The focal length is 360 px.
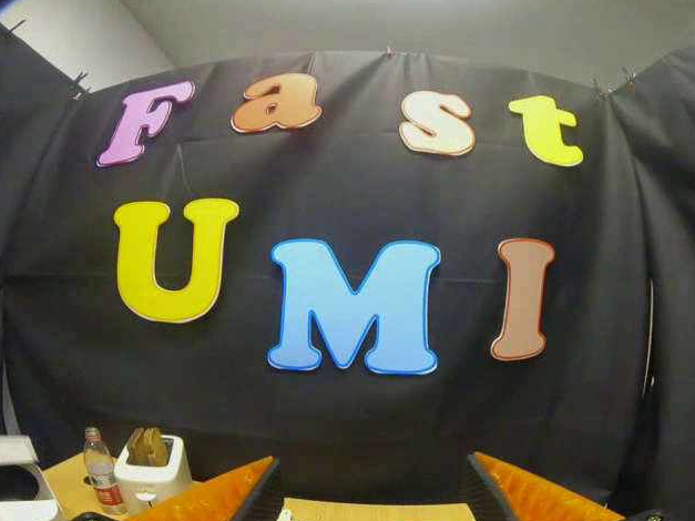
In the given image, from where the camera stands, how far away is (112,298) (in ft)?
2.377

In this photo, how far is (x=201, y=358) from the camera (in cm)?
72.2

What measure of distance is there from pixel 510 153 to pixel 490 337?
1.772 ft

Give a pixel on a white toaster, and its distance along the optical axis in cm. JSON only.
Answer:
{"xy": [153, 473], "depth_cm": 44.0}

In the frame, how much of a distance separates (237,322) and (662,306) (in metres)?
1.007

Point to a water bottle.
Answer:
(104, 473)

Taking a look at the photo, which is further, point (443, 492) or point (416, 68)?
point (416, 68)

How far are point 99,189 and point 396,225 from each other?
2.501ft

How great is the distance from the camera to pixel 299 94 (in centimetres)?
88.0

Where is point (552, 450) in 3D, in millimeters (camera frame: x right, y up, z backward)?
(498, -505, -634)

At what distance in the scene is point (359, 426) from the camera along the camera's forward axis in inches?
26.85

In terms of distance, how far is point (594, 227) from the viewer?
761 mm

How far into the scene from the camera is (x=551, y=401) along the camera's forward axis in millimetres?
673

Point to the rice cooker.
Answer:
(1, 510)

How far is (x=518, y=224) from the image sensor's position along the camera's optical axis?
770 mm

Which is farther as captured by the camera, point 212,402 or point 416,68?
point 416,68

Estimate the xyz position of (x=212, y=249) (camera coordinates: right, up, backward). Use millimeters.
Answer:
(-308, 35, -772)

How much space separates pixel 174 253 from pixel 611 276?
42.10 inches

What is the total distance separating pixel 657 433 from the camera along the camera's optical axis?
1.543 feet
